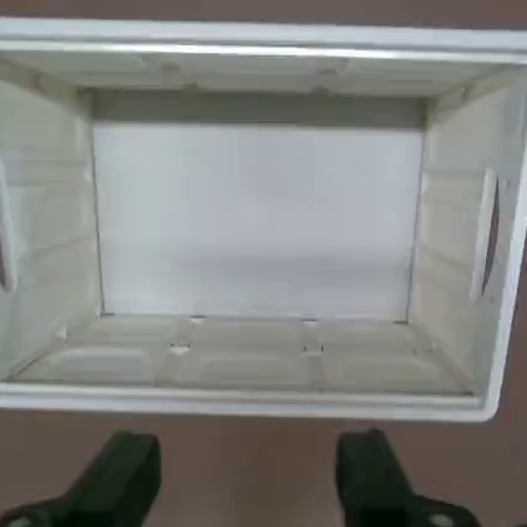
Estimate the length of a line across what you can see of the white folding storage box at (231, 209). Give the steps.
Actual size ≈ 27.8 cm
Edges: (226, 413), (237, 24)
Size in pixels = √((237 − 226)² + (413 − 24)²) = 389 px
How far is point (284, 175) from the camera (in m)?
0.513
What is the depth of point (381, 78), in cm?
39.1
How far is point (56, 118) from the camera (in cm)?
45.1
